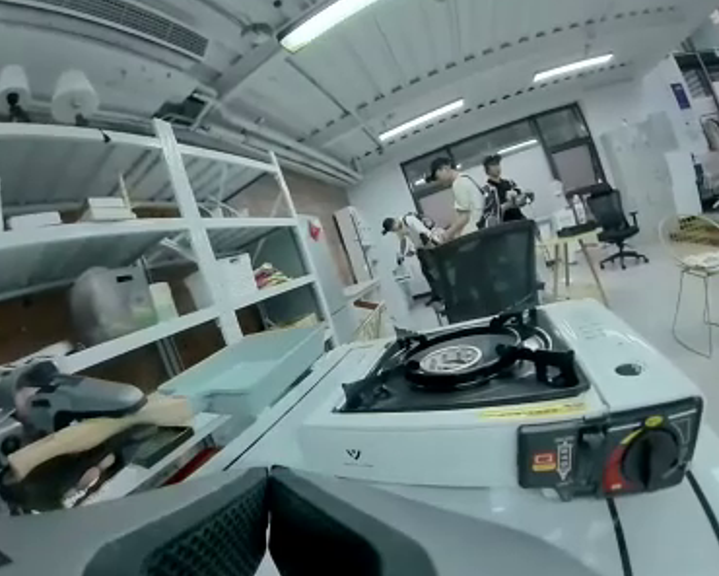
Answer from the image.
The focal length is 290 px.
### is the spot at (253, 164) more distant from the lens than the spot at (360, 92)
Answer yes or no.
No.

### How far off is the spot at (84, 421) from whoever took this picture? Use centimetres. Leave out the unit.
14.6

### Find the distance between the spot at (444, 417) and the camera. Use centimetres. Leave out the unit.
22.3

